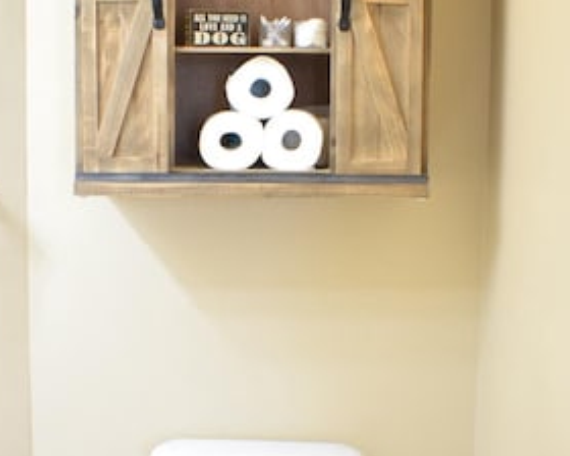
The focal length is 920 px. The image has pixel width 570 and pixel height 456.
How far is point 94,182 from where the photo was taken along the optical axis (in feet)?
6.34

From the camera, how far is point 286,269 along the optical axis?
7.35ft

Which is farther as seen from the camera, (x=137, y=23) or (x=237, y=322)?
(x=237, y=322)

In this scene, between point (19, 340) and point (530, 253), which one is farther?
point (19, 340)

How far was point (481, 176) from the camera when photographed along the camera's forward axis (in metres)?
2.20

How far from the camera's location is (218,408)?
2262mm

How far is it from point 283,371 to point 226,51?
0.79 metres

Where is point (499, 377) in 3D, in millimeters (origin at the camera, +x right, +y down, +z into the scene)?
(473, 329, 2009)

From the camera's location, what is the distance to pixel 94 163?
1928 millimetres

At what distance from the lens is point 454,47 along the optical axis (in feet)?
7.16

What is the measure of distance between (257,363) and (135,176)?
600 mm

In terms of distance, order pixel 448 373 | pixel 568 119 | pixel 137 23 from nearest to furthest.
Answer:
pixel 568 119
pixel 137 23
pixel 448 373

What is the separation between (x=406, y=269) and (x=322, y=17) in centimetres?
64

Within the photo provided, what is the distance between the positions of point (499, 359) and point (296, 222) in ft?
1.90

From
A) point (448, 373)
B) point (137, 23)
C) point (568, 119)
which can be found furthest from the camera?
point (448, 373)

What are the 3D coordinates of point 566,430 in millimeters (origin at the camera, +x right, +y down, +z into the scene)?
(463, 332, 1495)

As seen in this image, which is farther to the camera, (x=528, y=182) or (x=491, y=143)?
(x=491, y=143)

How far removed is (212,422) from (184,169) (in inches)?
26.6

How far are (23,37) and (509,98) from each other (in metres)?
1.15

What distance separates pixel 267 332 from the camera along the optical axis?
7.39 feet

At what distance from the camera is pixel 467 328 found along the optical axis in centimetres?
224

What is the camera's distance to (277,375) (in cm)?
226

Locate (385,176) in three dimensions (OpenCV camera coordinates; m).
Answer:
(0.21, -0.11, 1.92)
